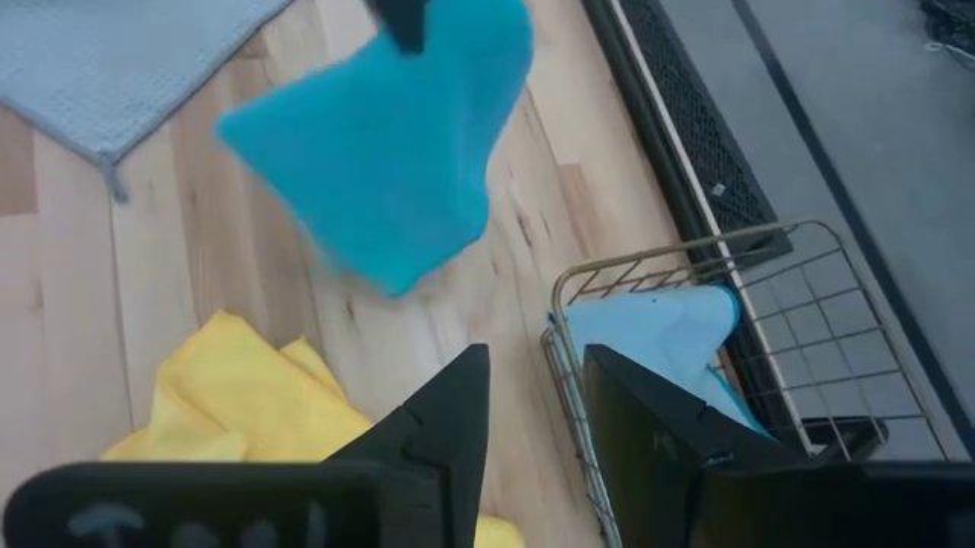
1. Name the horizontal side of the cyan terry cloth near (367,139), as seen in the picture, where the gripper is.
right
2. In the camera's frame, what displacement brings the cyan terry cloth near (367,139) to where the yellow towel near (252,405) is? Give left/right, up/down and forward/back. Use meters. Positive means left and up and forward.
+0.094, -0.156, +0.069
